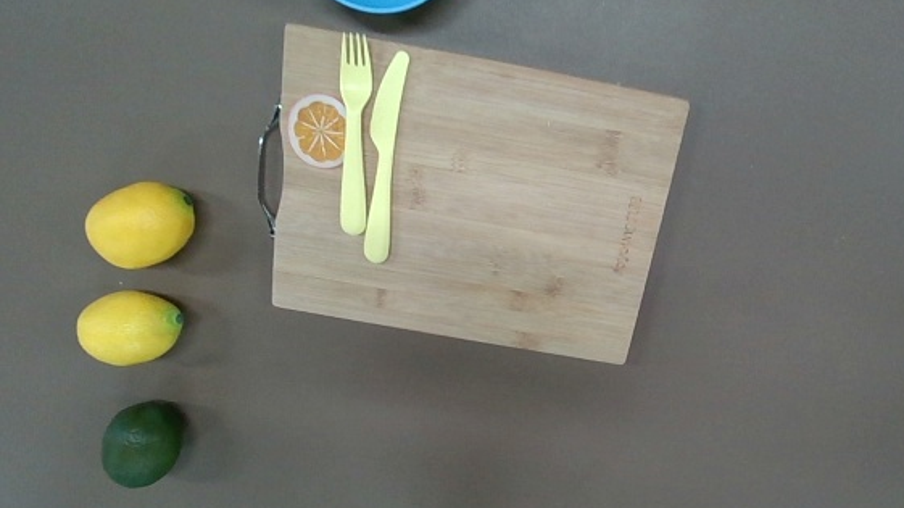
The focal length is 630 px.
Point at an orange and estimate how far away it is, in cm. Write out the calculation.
Pixel: (316, 120)
Endpoints: (316, 94), (316, 166)
Span in the image = 166 − 94 = 72 px
Actual span ≈ 5.7 cm
Depth = focal length × actual span ÷ span in the image = 630 × 5.7 ÷ 72 = 49.9 cm
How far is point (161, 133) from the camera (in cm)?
51.5
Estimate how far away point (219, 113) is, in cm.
51.1
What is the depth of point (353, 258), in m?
0.543
